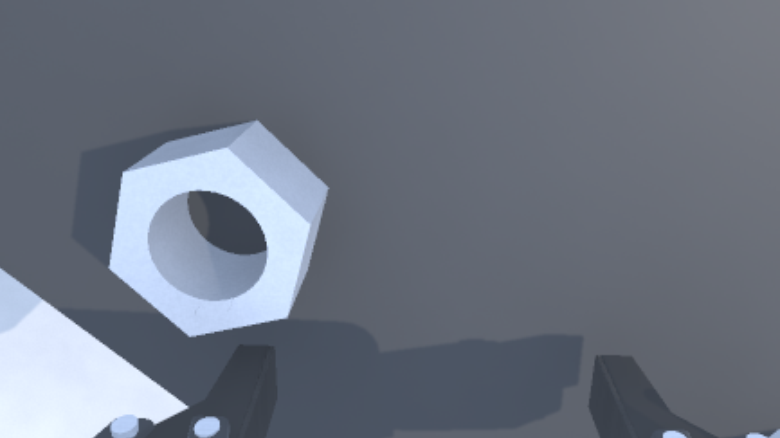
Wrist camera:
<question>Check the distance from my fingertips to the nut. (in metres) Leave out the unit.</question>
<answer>0.062</answer>
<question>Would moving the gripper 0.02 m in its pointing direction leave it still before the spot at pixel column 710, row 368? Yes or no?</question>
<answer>No</answer>
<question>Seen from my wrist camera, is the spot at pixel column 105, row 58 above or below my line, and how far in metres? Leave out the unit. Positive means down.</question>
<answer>-0.070</answer>
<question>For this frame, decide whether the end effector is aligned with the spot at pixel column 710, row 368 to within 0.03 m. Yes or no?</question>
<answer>No</answer>
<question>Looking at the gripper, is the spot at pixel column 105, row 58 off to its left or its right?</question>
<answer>left</answer>
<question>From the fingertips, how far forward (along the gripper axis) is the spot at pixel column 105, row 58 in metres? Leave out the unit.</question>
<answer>0.016</answer>
